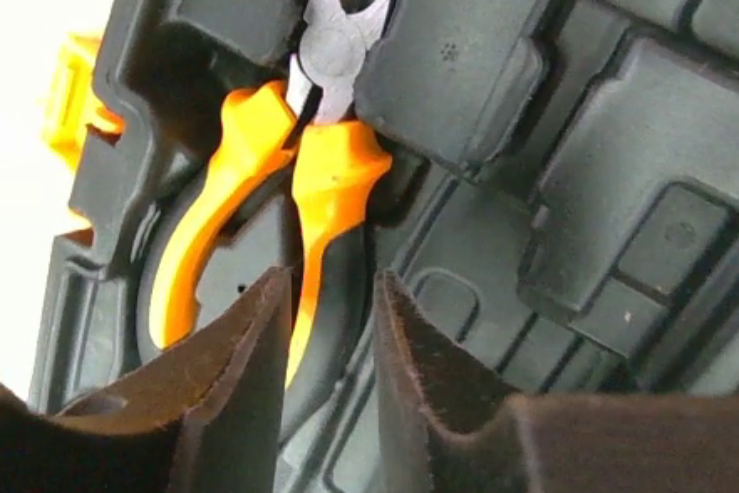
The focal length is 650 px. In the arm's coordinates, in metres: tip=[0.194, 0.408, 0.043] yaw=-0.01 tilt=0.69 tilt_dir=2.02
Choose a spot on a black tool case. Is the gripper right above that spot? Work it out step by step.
Black tool case: at (629, 88)
Spot straight below the gripper: (335, 282)
Offset right in the picture ≈ 0.060 m
Offset up in the picture ≈ 0.047 m
Picture right, in the arm's axes = (cos(yaw), sin(yaw)) = (cos(-0.01), sin(-0.01)) = (1.000, -0.010)
Picture up, in the arm's axes = (-sin(yaw), cos(yaw)) = (0.010, 1.000)
Move = offset right × picture right + offset up × picture up = 0.060 × (1.000, -0.010) + 0.047 × (0.010, 1.000) = (0.060, 0.046) m
Target = tip + move = (0.194, 0.408) + (0.060, 0.046) = (0.254, 0.454) m
Length of the move = √(0.060² + 0.046²) = 0.076 m
Lined up (within 0.02 m)? 0.076 ≥ 0.02, so no
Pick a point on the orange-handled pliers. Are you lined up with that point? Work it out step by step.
Orange-handled pliers: at (342, 163)
Spot straight below the gripper: (335, 282)
Offset right in the picture ≈ 0.004 m
Offset up in the picture ≈ 0.029 m
Picture right, in the arm's axes = (cos(yaw), sin(yaw)) = (cos(-0.01), sin(-0.01)) = (1.000, -0.010)
Picture up, in the arm's axes = (-sin(yaw), cos(yaw)) = (0.010, 1.000)
Move = offset right × picture right + offset up × picture up = 0.004 × (1.000, -0.010) + 0.029 × (0.010, 1.000) = (0.004, 0.029) m
Target = tip + move = (0.194, 0.408) + (0.004, 0.029) = (0.198, 0.437) m
Length of the move = √(0.004² + 0.029²) = 0.029 m
Lined up (within 0.02 m)? 0.029 ≥ 0.02, so no
